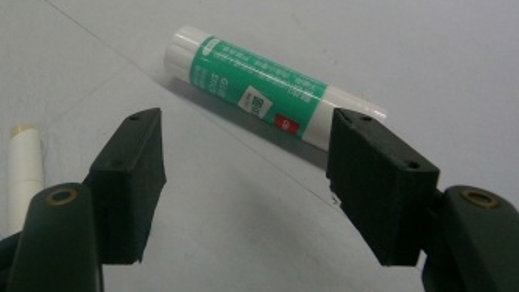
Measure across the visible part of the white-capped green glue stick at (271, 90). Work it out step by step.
True size ≈ 2.4 cm
Opposite edges: (260, 117), (283, 66)
Apparent size = √((283 − 260)² + (117 − 66)²) = 56 px
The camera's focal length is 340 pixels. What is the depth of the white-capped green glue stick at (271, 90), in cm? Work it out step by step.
Distance = focal length × true size ÷ apparent size = 340 × 2.4 ÷ 56 = 14.6 cm
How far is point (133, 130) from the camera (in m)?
0.09
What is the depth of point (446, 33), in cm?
19.3
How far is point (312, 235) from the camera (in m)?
0.13
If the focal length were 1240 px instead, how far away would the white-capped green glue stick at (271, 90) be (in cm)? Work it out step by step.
Distance = focal length × true size ÷ apparent size = 1240 × 2.4 ÷ 56 = 53.1 cm
